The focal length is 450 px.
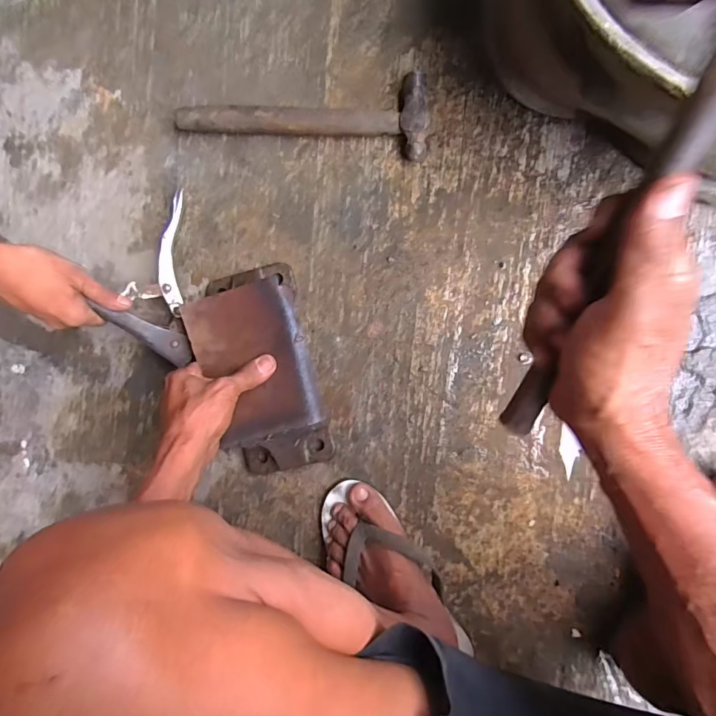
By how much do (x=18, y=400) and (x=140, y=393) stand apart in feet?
0.582

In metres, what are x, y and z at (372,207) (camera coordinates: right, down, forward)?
(0.017, -0.174, 0.526)

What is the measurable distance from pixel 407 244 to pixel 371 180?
86 millimetres

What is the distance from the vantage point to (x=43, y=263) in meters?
0.448

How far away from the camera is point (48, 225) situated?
58.9 centimetres

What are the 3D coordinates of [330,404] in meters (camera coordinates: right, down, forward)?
(-0.033, 0.055, 0.539)

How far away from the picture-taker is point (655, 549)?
0.802 ft

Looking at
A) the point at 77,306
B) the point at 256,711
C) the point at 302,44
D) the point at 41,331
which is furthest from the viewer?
the point at 41,331

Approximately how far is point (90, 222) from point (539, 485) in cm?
63.4

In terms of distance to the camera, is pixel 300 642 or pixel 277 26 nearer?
pixel 300 642

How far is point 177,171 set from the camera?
55.9cm

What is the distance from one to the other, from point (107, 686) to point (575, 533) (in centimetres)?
48.5

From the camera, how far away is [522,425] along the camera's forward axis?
0.972ft

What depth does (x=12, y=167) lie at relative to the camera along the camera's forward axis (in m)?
0.592

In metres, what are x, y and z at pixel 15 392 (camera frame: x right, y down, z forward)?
(-0.454, 0.046, 0.602)

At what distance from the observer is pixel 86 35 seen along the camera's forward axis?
56.9cm

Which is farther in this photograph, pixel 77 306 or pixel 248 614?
pixel 77 306

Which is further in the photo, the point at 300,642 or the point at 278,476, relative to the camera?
the point at 278,476

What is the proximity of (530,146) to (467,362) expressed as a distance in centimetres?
24.9

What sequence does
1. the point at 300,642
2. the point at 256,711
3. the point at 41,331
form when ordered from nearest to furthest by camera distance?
the point at 256,711 → the point at 300,642 → the point at 41,331

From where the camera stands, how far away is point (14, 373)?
1.976ft

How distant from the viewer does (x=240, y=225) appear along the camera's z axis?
54.9cm

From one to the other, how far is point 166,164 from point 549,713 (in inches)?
26.16
